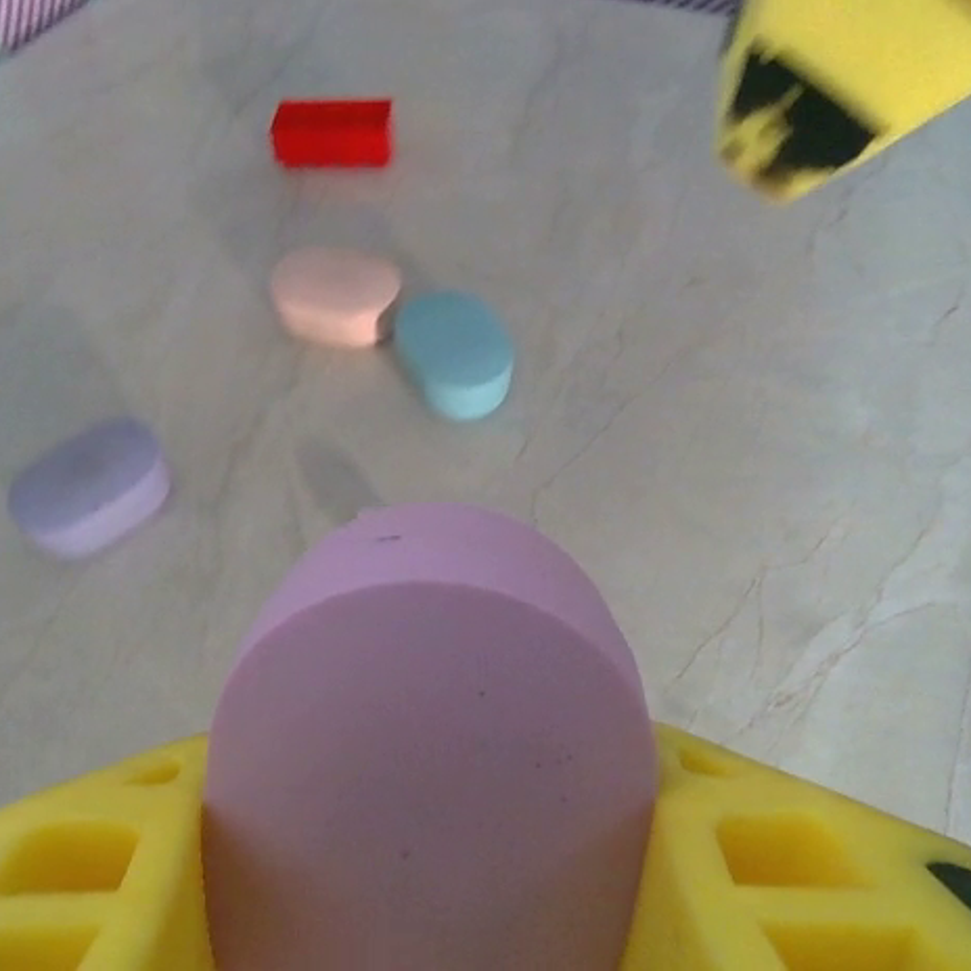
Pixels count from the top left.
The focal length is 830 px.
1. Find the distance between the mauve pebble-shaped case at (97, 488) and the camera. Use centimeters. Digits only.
29.9
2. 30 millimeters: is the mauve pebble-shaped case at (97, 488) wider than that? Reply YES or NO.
YES
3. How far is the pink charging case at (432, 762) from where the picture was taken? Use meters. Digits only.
0.066
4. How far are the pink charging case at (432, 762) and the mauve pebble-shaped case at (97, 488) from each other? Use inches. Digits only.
10.3
